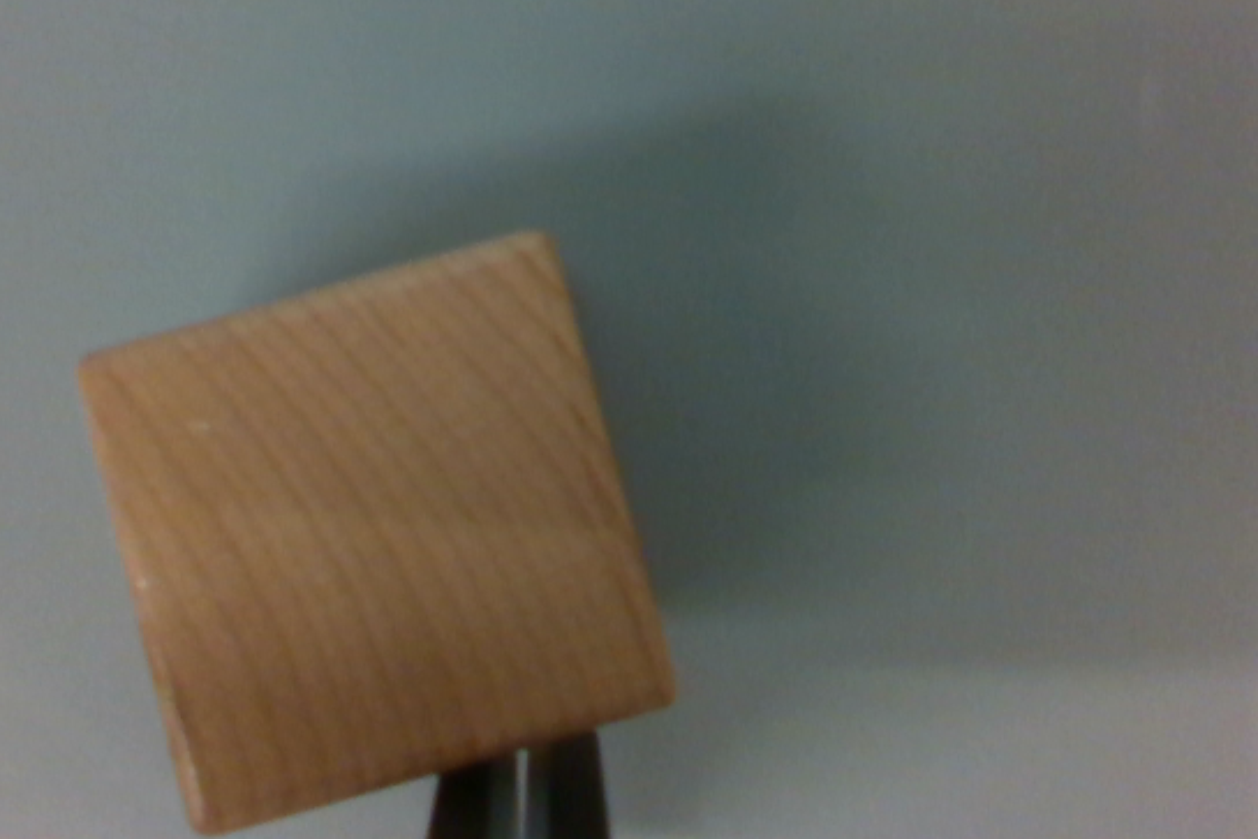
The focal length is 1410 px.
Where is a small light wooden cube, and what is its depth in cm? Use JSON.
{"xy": [375, 537], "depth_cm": 11.7}
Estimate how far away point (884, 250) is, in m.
0.17
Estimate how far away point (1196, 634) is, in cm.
16.6
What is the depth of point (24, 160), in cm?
16.9
